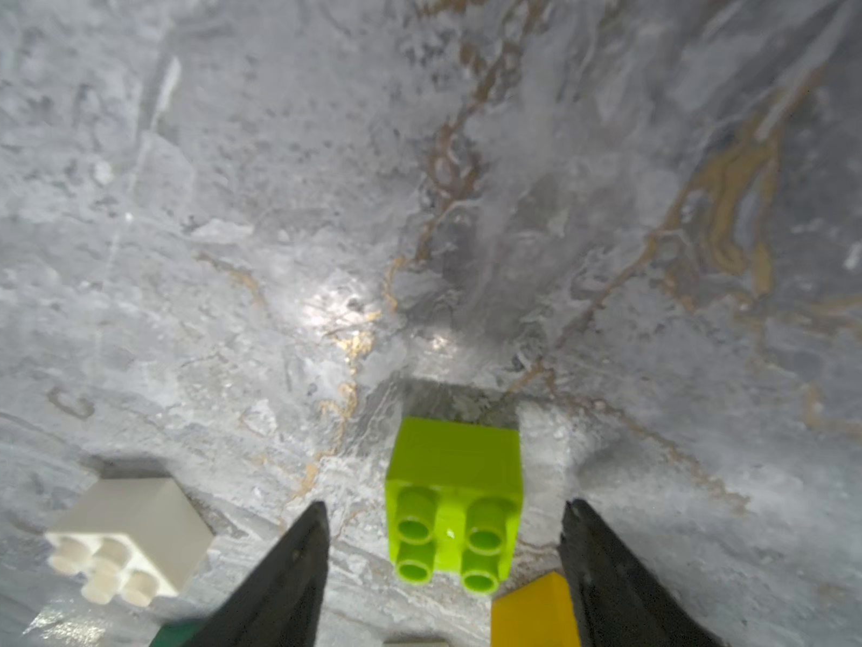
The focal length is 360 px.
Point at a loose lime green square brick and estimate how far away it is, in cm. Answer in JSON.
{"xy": [452, 486], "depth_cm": 8.0}
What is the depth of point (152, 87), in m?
0.07
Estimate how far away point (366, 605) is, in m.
0.15
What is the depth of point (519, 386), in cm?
9.2
